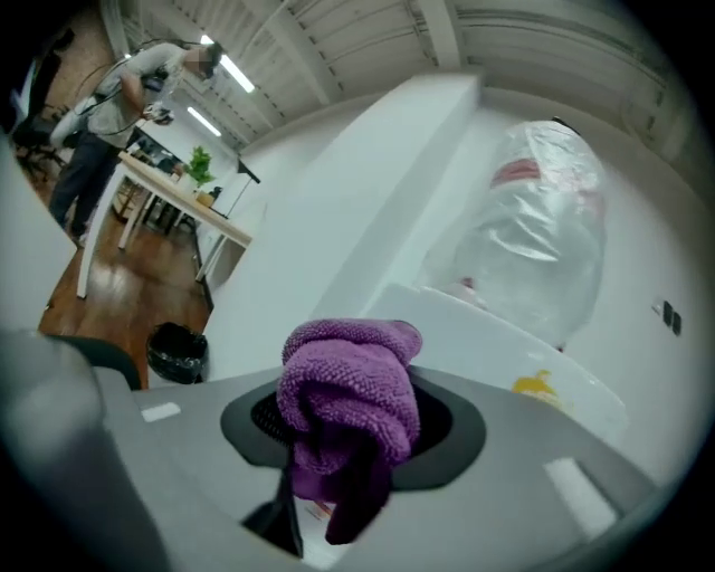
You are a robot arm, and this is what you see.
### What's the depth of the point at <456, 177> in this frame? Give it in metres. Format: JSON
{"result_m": 0.625}

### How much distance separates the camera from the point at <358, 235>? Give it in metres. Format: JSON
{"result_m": 0.429}

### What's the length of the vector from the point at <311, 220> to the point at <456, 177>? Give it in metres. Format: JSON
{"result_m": 0.673}

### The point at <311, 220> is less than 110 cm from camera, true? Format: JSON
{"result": true}

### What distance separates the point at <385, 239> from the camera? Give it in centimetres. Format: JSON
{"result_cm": 52.0}

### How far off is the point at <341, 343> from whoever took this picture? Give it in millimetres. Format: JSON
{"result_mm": 70}

